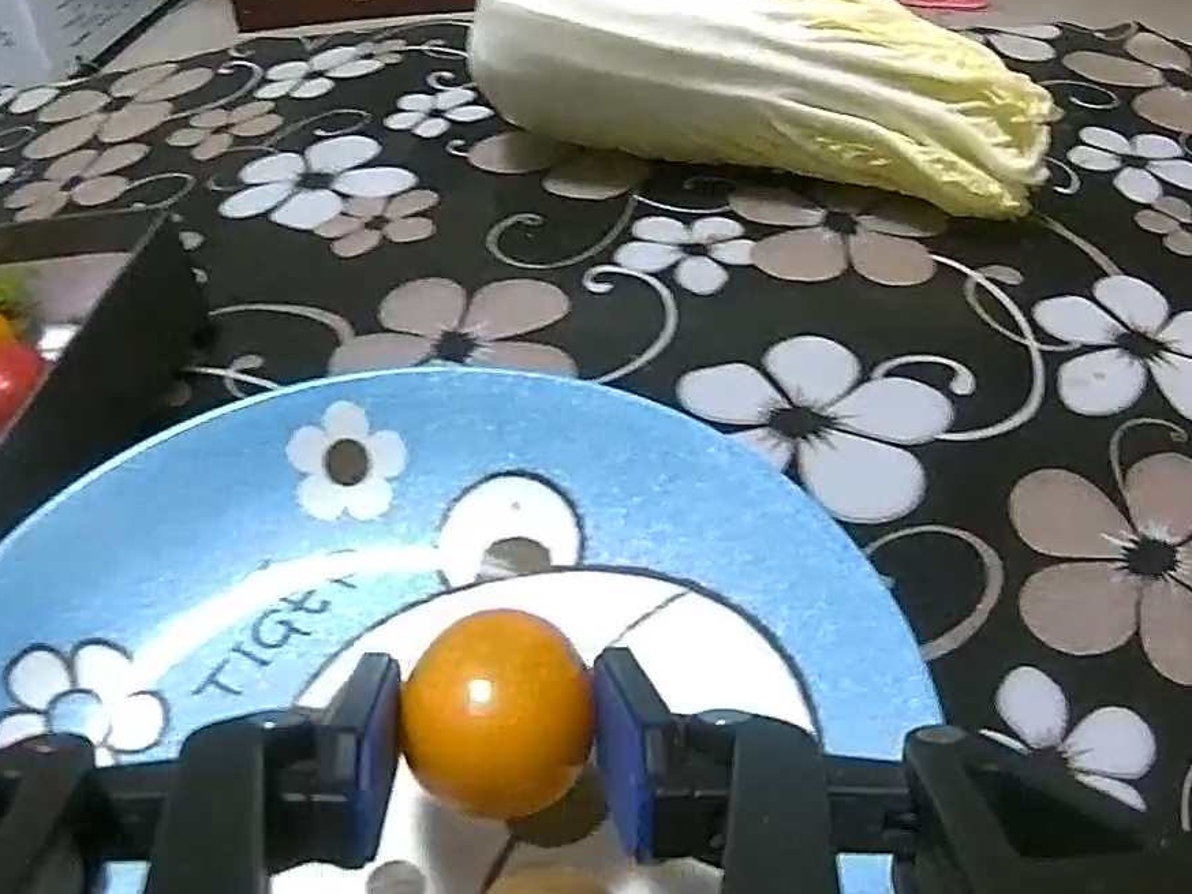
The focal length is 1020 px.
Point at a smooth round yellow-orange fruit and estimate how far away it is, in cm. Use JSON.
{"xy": [500, 700], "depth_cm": 12.8}
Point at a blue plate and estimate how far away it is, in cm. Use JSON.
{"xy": [227, 565], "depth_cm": 23.0}
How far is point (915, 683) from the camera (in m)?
0.154
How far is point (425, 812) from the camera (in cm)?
18.3
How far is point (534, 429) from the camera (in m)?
0.225
